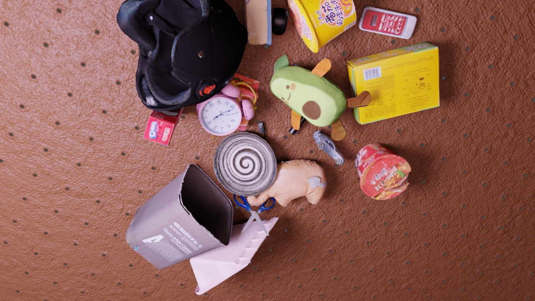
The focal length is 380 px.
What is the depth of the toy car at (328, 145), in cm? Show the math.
Opposite edges: (313, 134), (344, 161)
Real size ≈ 11.3 cm
Size in pixels = √((344 - 313)² + (161 - 134)²) = 41 px
Depth = focal length × real size / size in pixels = 380 × 11.3 / 41 = 104.7 cm
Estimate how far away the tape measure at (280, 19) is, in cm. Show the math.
Opposite edges: (280, 7), (278, 35)
Real size ≈ 6.3 cm
Size in pixels = √((280 - 278)² + (35 - 7)²) = 28 px
Depth = focal length × real size / size in pixels = 380 × 6.3 / 28 = 85.5 cm
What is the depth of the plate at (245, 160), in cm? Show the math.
Opposite edges: (245, 131), (245, 196)
Real size ≈ 17.6 cm
Size in pixels = 196 - 131 = 65 px
Depth = focal length × real size / size in pixels = 380 × 17.6 / 65 = 102.9 cm
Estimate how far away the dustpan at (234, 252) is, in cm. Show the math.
Opposite edges: (196, 280), (278, 218)
Real size ≈ 29.2 cm
Size in pixels = √((278 - 196)² + (280 - 218)²) = 103 px
Depth = focal length × real size / size in pixels = 380 × 29.2 / 103 = 107.7 cm
